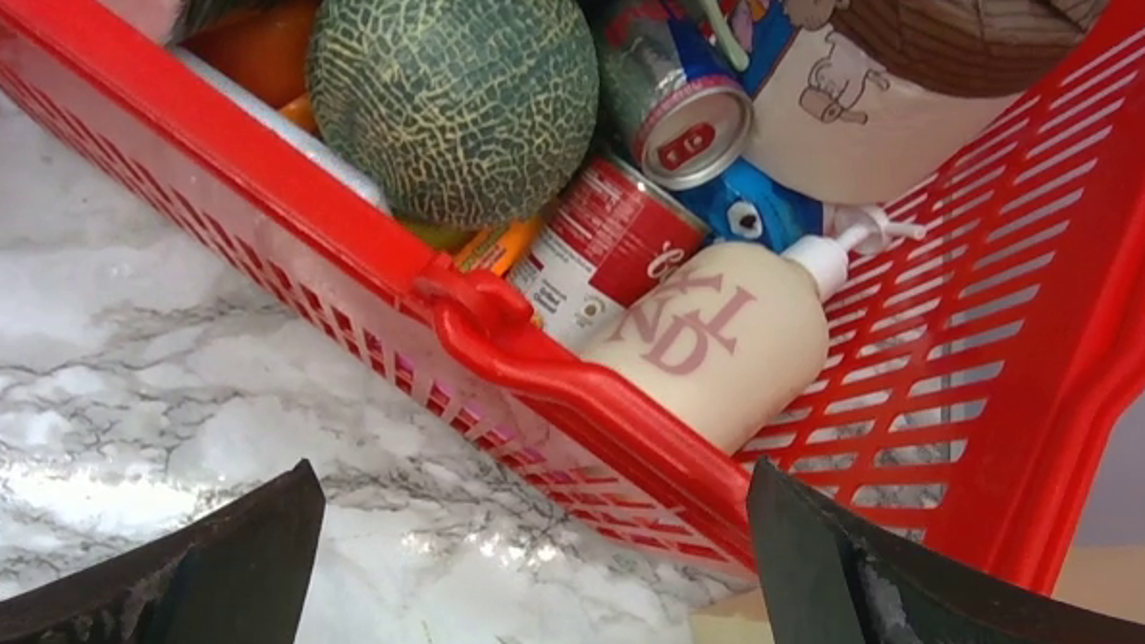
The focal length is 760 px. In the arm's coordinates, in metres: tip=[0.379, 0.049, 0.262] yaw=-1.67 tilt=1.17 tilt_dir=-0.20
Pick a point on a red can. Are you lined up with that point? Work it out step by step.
Red can: at (615, 236)
Where the gripper would land if lowered vertically: (433, 566)
Gap right in the picture ≈ 0.066 m
Gap up in the picture ≈ 0.135 m
Picture right, in the arm's axes = (cos(yaw), sin(yaw)) = (cos(-1.67), sin(-1.67)) = (-0.099, -0.995)
Picture up, in the arm's axes = (-sin(yaw), cos(yaw)) = (0.995, -0.099)
Move = gap right × picture right + gap up × picture up = 0.066 × (-0.099, -0.995) + 0.135 × (0.995, -0.099) = (0.128, -0.079) m
Target = tip + move = (0.379, 0.049) + (0.128, -0.079) = (0.507, -0.030) m
Length of the move = √(0.128² + (-0.079)²) = 0.150 m
Lined up (within 0.02 m)? 0.150 ≥ 0.02, so no
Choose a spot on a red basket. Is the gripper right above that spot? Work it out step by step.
Red basket: at (995, 342)
Where the gripper would land if lowered vertically: (433, 566)
Gap right in the picture ≈ 0.162 m
Gap up in the picture ≈ 0.059 m
Picture right, in the arm's axes = (cos(yaw), sin(yaw)) = (cos(-1.67), sin(-1.67)) = (-0.099, -0.995)
Picture up, in the arm's axes = (-sin(yaw), cos(yaw)) = (0.995, -0.099)
Move = gap right × picture right + gap up × picture up = 0.162 × (-0.099, -0.995) + 0.059 × (0.995, -0.099) = (0.043, -0.167) m
Target = tip + move = (0.379, 0.049) + (0.043, -0.167) = (0.422, -0.118) m
Length of the move = √(0.043² + (-0.167)²) = 0.172 m
Lined up (within 0.02 m)? 0.172 ≥ 0.02, so no
